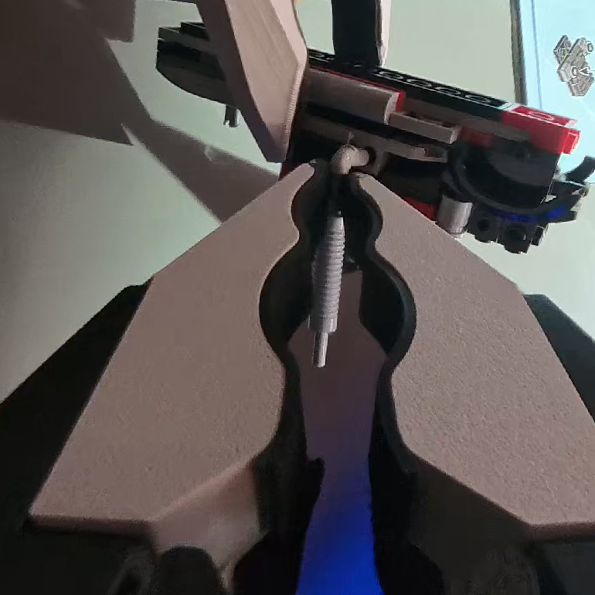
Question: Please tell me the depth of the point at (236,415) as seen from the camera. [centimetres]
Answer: 7.9 centimetres

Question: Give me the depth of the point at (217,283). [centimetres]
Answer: 9.8 centimetres

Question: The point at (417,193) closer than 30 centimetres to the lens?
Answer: yes

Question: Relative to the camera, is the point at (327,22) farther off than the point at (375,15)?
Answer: yes

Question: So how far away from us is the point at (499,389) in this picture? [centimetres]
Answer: 8.0 centimetres

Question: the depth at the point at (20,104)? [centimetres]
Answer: 21.6 centimetres

